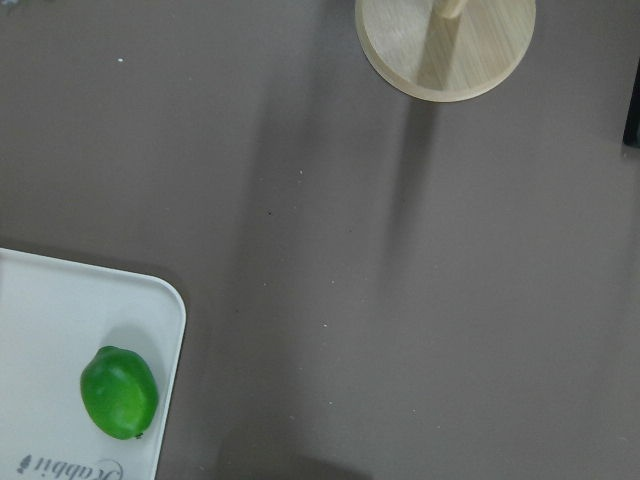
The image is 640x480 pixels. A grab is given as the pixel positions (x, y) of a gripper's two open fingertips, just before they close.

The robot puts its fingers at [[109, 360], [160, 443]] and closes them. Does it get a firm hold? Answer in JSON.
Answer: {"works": false, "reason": "finger_hits_object"}

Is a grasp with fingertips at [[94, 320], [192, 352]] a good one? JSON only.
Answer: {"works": false, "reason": "misses"}

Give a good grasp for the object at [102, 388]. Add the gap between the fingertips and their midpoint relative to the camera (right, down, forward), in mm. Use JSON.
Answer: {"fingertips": [[87, 419], [174, 364]], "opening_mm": 83, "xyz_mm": [-153, 124, 372]}

